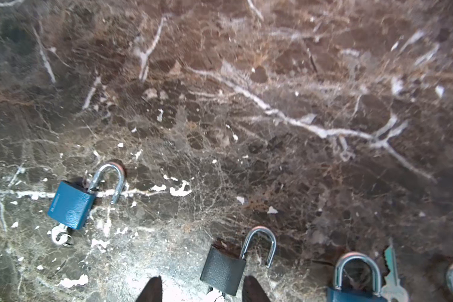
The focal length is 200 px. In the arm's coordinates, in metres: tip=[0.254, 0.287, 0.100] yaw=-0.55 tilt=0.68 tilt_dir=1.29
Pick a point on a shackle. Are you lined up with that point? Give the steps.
Shackle: at (259, 228)
Where the gripper would land, going straight down: (216, 254)
Gap right in the picture ≈ 0.037 m
Gap up in the picture ≈ 0.019 m
Picture right, in the arm's axes = (cos(yaw), sin(yaw)) = (cos(-0.55), sin(-0.55)) = (0.853, -0.523)
Picture up, in the arm's axes = (-sin(yaw), cos(yaw)) = (0.523, 0.853)
Move = gap right × picture right + gap up × picture up = 0.037 × (0.853, -0.523) + 0.019 × (0.523, 0.853) = (0.041, -0.003) m
Target = tip + move = (0.254, 0.287) + (0.041, -0.003) = (0.295, 0.284) m
Distance to move = √(0.041² + (-0.003)²) = 0.041 m
Lined up (within 0.02 m)? 0.041 ≥ 0.02, so no
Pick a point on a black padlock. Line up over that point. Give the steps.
Black padlock: at (223, 268)
Where the gripper would land, going straight down: (216, 254)
Gap right in the picture ≈ 0.005 m
Gap up in the picture ≈ -0.011 m
Picture right, in the arm's axes = (cos(yaw), sin(yaw)) = (cos(-0.55), sin(-0.55)) = (0.853, -0.523)
Picture up, in the arm's axes = (-sin(yaw), cos(yaw)) = (0.523, 0.853)
Move = gap right × picture right + gap up × picture up = 0.005 × (0.853, -0.523) + (-0.011) × (0.523, 0.853) = (-0.001, -0.012) m
Target = tip + move = (0.254, 0.287) + (-0.001, -0.012) = (0.253, 0.275) m
Distance to move = √((-0.001)² + (-0.012)²) = 0.012 m
Already lined up (within 0.02 m)? 0.012 < 0.02, so yes
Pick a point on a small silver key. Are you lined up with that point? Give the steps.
Small silver key: at (393, 292)
Where the gripper would land, going straight down: (216, 254)
Gap right in the picture ≈ 0.132 m
Gap up in the picture ≈ -0.024 m
Picture right, in the arm's axes = (cos(yaw), sin(yaw)) = (cos(-0.55), sin(-0.55)) = (0.853, -0.523)
Picture up, in the arm's axes = (-sin(yaw), cos(yaw)) = (0.523, 0.853)
Move = gap right × picture right + gap up × picture up = 0.132 × (0.853, -0.523) + (-0.024) × (0.523, 0.853) = (0.100, -0.090) m
Target = tip + move = (0.254, 0.287) + (0.100, -0.090) = (0.354, 0.197) m
Distance to move = √(0.100² + (-0.090)²) = 0.135 m
Lined up (within 0.02 m)? 0.135 ≥ 0.02, so no
